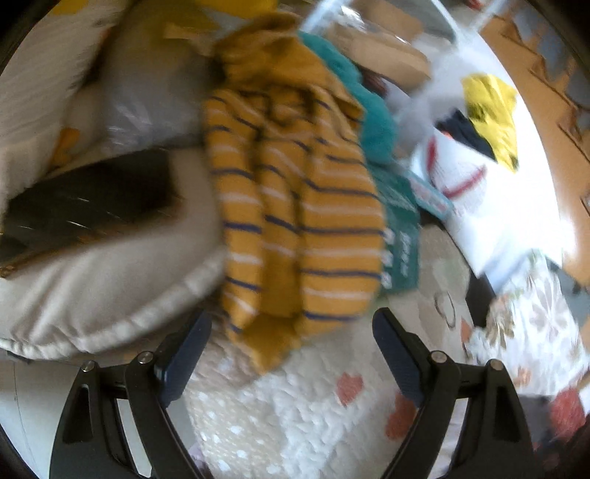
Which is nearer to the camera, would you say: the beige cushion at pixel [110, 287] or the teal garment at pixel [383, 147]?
The beige cushion
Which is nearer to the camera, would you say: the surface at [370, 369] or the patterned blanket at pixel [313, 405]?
The patterned blanket at pixel [313, 405]
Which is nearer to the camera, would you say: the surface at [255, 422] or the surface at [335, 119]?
The surface at [255, 422]
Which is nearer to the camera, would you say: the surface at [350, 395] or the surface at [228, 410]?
The surface at [228, 410]
